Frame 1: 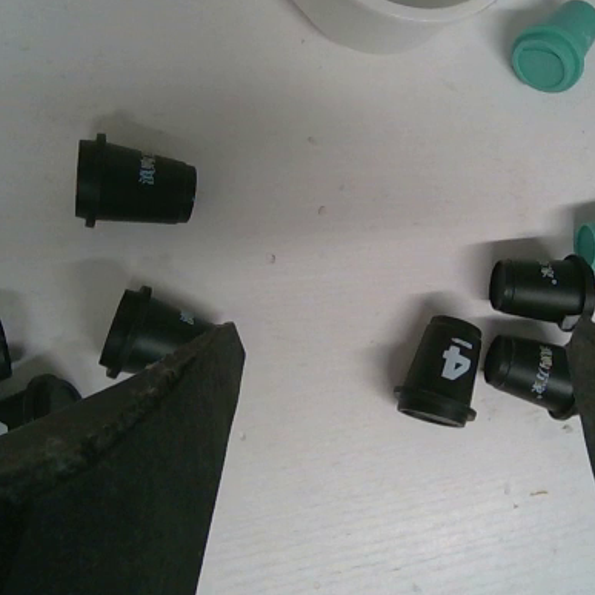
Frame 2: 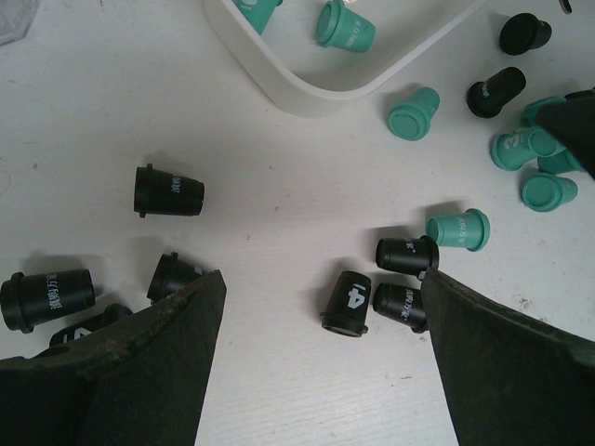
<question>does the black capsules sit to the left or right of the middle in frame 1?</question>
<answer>right</answer>
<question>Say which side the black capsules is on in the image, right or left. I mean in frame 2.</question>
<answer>left</answer>
